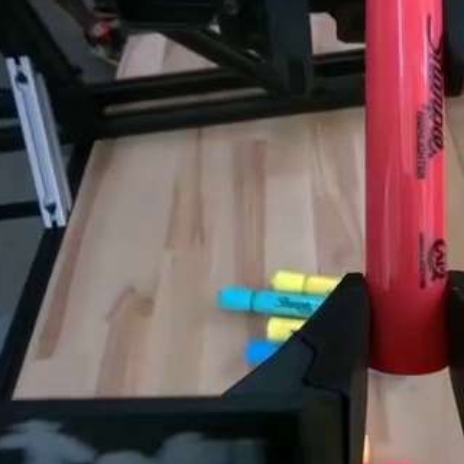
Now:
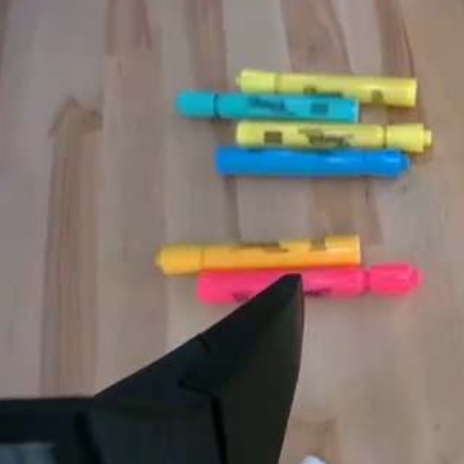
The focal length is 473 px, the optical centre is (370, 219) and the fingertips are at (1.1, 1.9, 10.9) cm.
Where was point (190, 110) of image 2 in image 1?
[229, 304]
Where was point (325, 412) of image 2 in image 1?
out of view
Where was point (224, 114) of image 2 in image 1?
[258, 310]
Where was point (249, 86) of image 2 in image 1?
[281, 285]
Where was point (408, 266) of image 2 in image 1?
out of view
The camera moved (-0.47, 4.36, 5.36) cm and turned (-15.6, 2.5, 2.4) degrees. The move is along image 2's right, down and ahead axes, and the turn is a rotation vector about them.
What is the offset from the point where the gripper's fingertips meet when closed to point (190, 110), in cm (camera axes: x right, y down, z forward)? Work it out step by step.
Same point in image 1: (229, 304)
Lens distortion: small
Corrected for the turn = (229, 304) rotated by (15.6, -2.5, -2.4) degrees = (209, 181)
Parallax in y = 181 - 110 = 71 px
Pixels from centre = 181 - 219 = -38 px
Depth = (focal length · move down - pixels from centre · move ahead) / parallax = (473 · 4.36 - (-38) · 5.36) / 71 = (2062.28 - (-203.68)) / 71 = 2265.96 / 71 = 31.9 cm
Right of the camera = (x - centre x) · depth / focal length = (190 - 370) · 31.9 / 473 = -12.1 cm
Down from the camera = (y - centre y) · depth / focal length = (110 - 219) · 31.9 / 473 = -7.4 cm
Offset = (right, down, depth) - fingertips = (-12.1, -7.4, 31.9) - (1.1, 1.9, 10.9) = (-13.2, -9.3, 21.0) cm
Between the fingers? no
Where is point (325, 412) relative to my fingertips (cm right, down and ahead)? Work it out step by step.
Same point in image 1: out of view, so can't triangulate
Depth by eye ≈ 25.8 cm
Right of the camera = (x - centre x) · depth / focal length = (325 - 370) · 25.8 / 473 = -2.5 cm
Down from the camera = (y - centre y) · depth / focal length = (412 - 219) · 25.8 / 473 = 10.5 cm
Offset = (right, down, depth) - fingertips = (-2.5, 10.5, 25.8) - (1.1, 1.9, 10.9) = (-3.6, 8.6, 14.9) cm
Between the fingers? no
